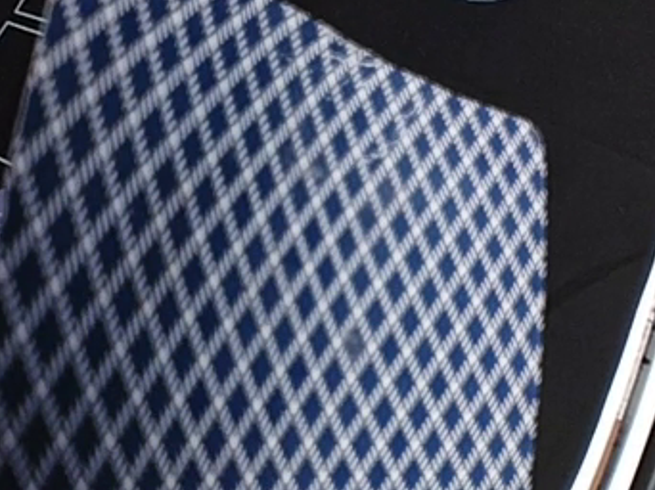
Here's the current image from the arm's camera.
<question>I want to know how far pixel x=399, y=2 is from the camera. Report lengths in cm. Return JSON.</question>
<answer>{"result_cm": 29.9}</answer>
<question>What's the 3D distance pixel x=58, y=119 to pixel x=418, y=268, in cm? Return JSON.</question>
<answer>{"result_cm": 3.6}</answer>
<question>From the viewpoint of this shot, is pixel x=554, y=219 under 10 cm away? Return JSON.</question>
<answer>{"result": false}</answer>
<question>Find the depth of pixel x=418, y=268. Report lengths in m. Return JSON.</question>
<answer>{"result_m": 0.062}</answer>
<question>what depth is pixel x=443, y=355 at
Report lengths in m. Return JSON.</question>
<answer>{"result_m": 0.063}</answer>
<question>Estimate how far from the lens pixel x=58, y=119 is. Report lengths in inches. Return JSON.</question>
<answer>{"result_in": 1.7}</answer>
